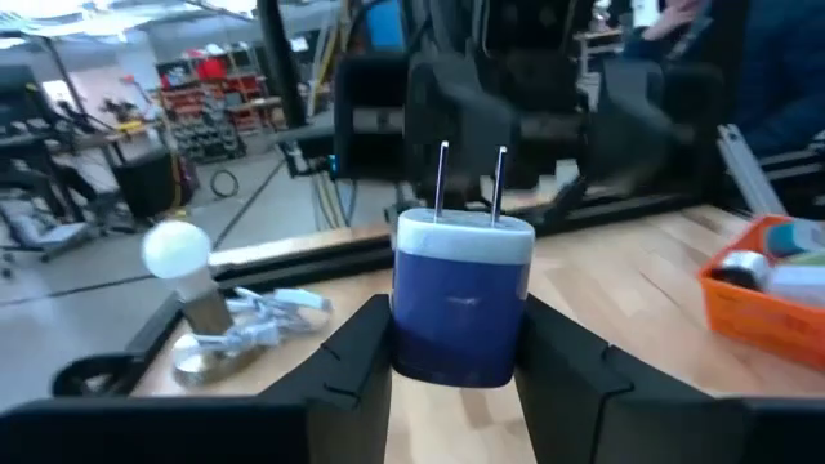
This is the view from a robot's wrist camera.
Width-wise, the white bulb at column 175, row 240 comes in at 55 millimeters.
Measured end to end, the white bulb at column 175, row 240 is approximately 78 millimeters.
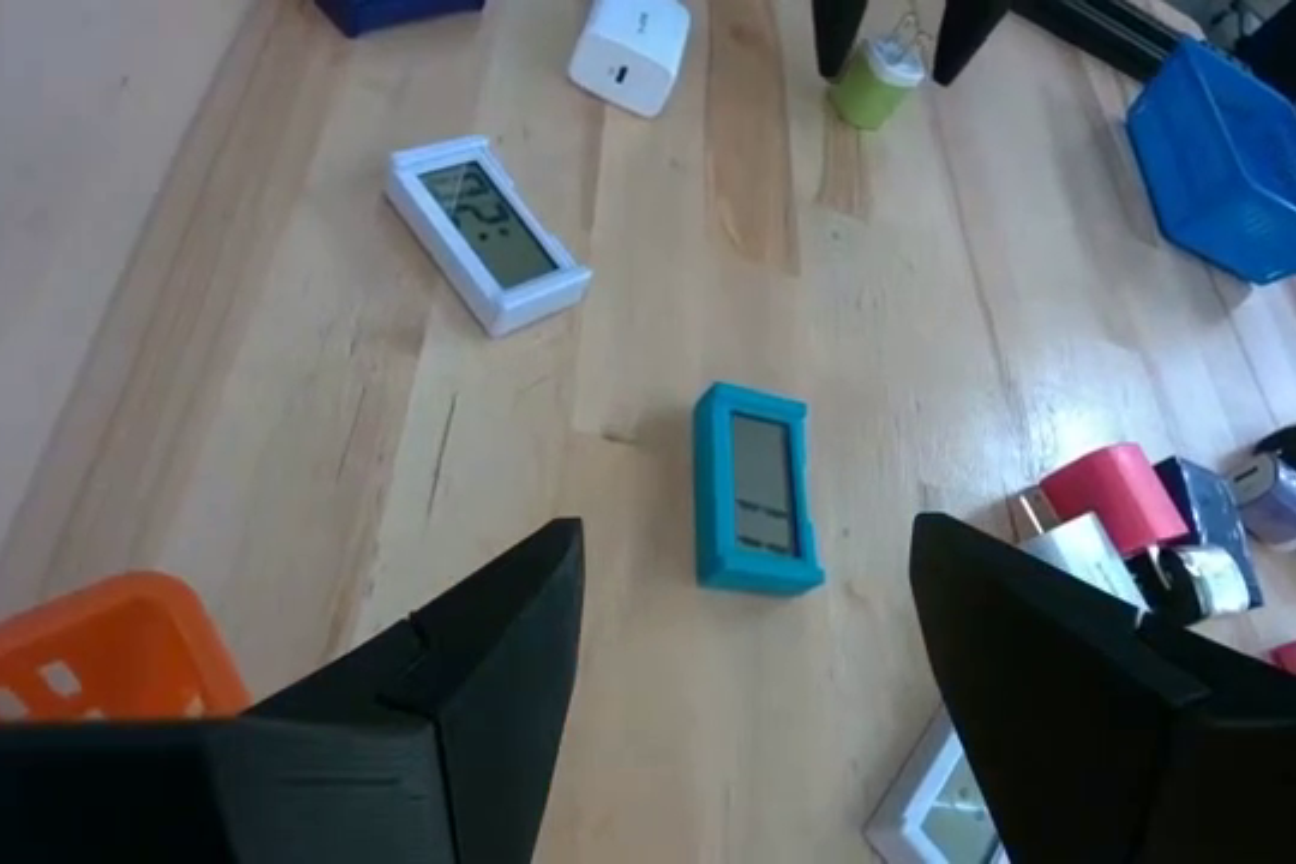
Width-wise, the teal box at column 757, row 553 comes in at 36 millimeters.
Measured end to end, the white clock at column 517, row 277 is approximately 66 millimeters.
